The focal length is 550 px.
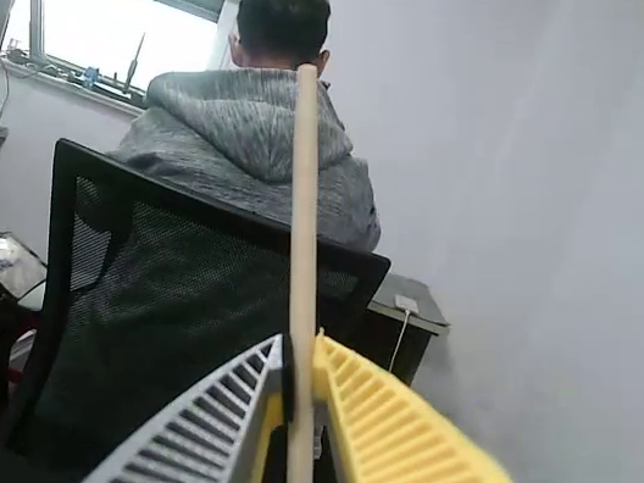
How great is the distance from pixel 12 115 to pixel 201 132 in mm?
1630

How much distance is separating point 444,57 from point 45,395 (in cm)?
158.0

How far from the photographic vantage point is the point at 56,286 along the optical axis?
2.432ft

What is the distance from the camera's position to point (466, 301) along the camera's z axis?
6.140 ft

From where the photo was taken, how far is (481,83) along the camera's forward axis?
6.128 feet

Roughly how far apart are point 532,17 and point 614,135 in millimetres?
609

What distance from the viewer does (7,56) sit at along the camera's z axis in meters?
2.043

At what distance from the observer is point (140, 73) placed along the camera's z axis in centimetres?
215.5

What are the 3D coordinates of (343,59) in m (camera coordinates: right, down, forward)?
(0.073, -0.619, 1.892)

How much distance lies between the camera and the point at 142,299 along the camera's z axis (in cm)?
72.1

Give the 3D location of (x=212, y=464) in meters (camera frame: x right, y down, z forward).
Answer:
(-0.017, 0.035, 0.087)

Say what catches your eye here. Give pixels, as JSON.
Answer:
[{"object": "black mesh chair", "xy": [155, 327]}]

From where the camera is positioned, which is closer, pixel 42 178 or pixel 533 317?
pixel 533 317

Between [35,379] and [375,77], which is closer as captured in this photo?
[35,379]

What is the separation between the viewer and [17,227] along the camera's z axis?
208.3 centimetres

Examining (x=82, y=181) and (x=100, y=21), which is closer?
(x=82, y=181)

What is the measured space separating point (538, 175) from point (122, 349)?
1.388 metres

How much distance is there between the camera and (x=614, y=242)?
1.300 m
